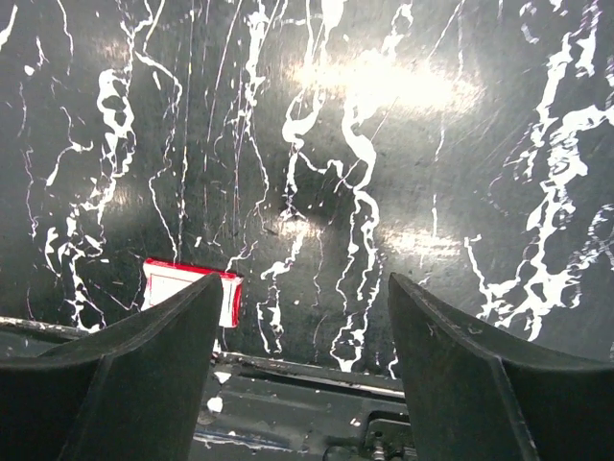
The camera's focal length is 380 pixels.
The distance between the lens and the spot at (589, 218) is 25 cm.
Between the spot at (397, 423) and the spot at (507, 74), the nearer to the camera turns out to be the spot at (507, 74).
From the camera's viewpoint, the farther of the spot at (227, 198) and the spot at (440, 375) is the spot at (227, 198).
